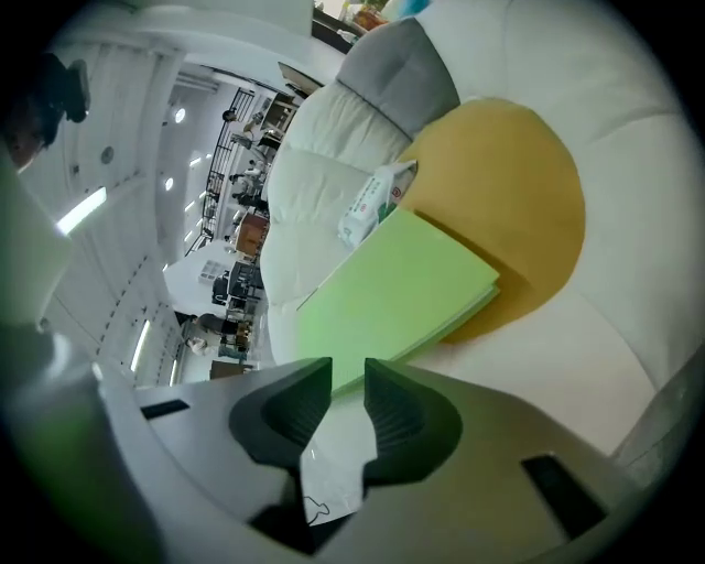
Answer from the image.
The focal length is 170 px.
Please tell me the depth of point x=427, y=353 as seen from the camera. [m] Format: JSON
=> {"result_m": 0.148}
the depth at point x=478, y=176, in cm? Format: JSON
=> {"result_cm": 14.9}
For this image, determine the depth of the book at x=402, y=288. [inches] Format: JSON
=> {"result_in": 6.1}
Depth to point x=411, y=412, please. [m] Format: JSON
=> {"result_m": 0.059}
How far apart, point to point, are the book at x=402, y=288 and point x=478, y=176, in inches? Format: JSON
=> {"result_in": 6.5}
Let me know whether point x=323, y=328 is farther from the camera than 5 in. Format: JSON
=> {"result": true}
